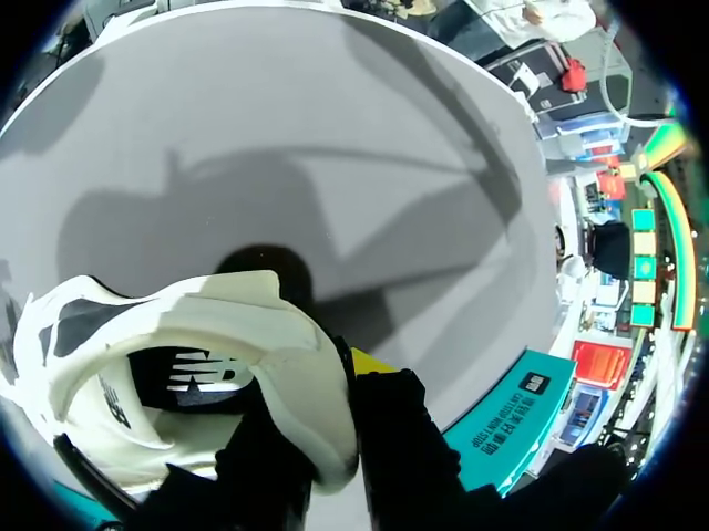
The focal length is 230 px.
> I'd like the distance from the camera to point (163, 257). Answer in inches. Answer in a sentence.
Point (163, 257) sits about 5.1 inches away.
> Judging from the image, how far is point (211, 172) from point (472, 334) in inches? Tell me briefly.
Best guess: 13.5 inches.
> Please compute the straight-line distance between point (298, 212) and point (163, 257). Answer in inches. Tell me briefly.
Looks like 4.2 inches.
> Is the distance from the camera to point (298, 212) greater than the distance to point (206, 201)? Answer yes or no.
yes
